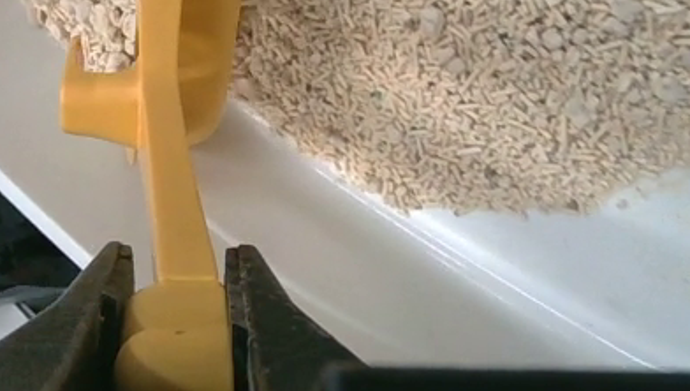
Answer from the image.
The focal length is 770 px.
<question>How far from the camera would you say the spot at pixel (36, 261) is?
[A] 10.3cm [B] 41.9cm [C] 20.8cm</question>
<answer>B</answer>
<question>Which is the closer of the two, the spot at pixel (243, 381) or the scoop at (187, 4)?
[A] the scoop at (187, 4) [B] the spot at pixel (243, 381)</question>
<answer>B</answer>
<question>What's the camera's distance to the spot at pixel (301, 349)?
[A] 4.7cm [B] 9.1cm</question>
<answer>B</answer>
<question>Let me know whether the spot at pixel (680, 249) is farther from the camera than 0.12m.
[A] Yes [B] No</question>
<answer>A</answer>
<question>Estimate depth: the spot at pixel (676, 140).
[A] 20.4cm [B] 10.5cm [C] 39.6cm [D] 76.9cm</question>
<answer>A</answer>
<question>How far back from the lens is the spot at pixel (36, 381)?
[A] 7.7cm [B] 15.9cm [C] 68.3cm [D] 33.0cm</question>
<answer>A</answer>
